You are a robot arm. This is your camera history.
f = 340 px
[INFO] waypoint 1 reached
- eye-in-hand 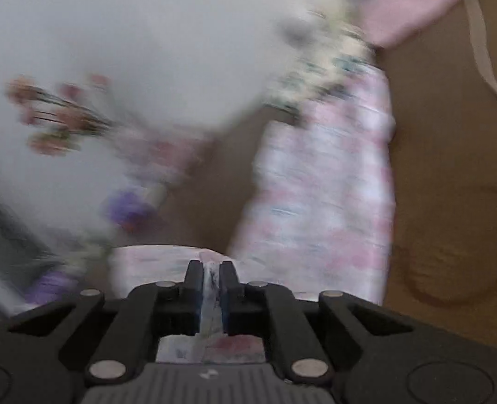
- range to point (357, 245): 8 in
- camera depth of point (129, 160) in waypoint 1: 42 in
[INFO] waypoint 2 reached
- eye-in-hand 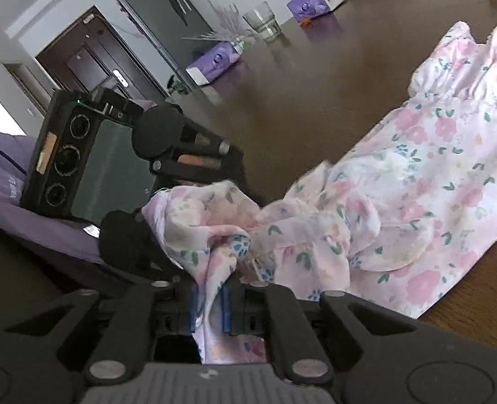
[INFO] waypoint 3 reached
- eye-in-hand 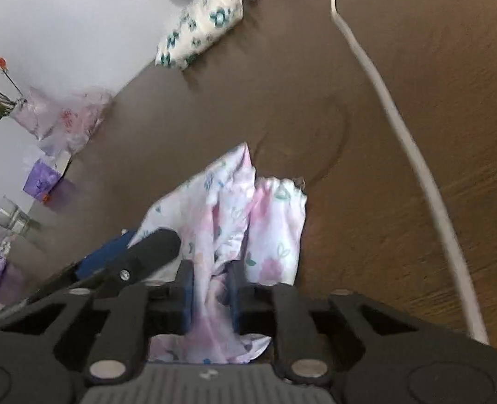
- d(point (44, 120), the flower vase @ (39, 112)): 2 in
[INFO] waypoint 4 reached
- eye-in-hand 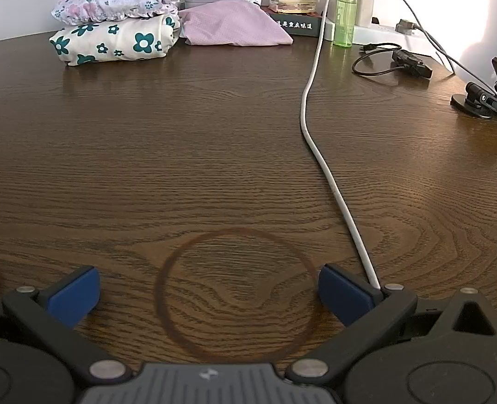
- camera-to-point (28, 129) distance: 10 in
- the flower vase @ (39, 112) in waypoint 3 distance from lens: 33 in
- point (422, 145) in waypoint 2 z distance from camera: 10 in
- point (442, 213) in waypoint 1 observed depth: 7 in
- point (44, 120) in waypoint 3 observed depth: 32 in
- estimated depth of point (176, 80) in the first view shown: 36 in
